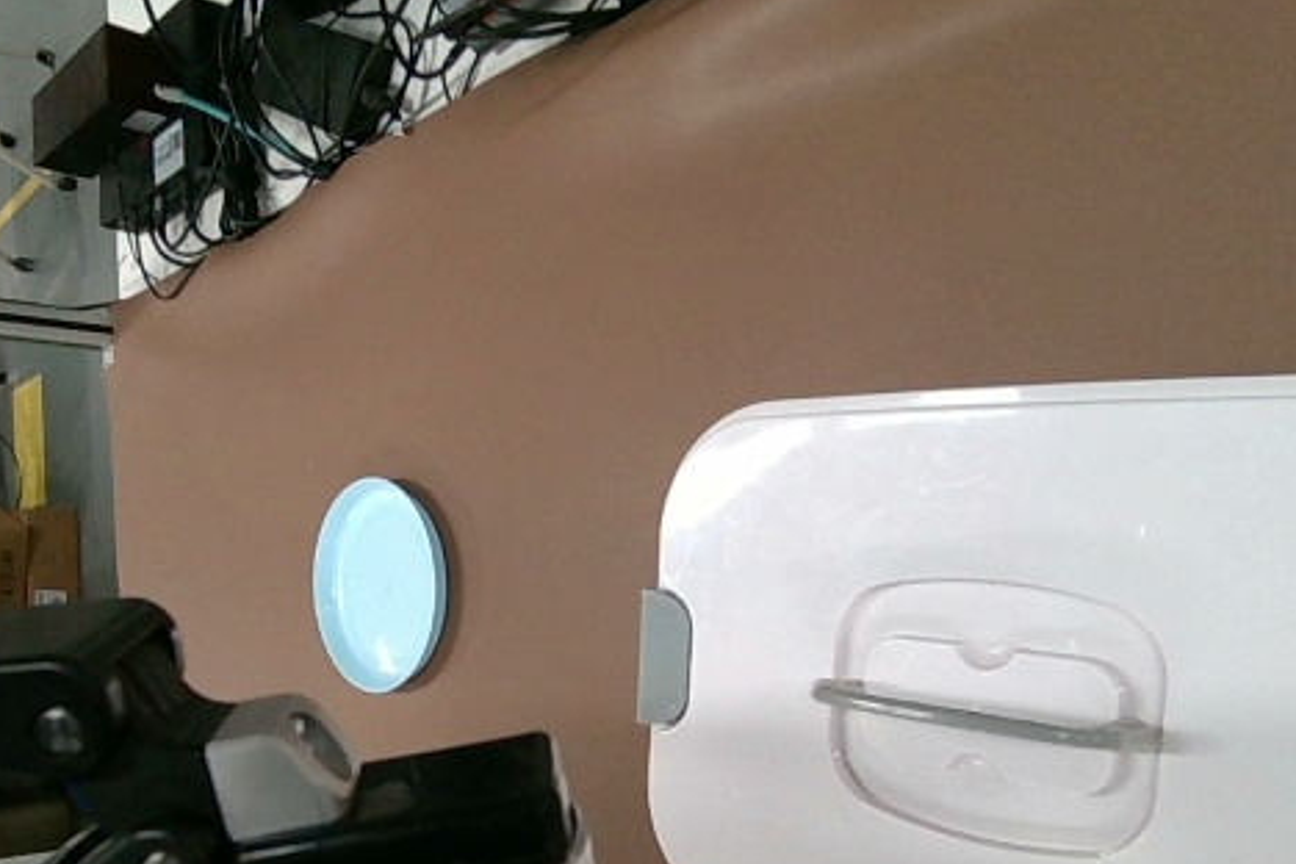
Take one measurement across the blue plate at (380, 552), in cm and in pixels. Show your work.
Physical span ≈ 18.0 cm
Edge pixels: (380, 480), (380, 690)
Span in the image = 690 - 480 = 210 px
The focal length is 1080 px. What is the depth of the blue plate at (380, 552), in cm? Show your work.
Depth = focal length * physical span / span in the image = 1080 * 18.0 / 210 = 92.6 cm
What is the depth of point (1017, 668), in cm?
38.8
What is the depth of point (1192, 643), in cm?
34.6
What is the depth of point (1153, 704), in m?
0.35
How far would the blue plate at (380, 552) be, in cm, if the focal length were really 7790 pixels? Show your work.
Depth = focal length * physical span / span in the image = 7790 * 18.0 / 210 = 667.7 cm
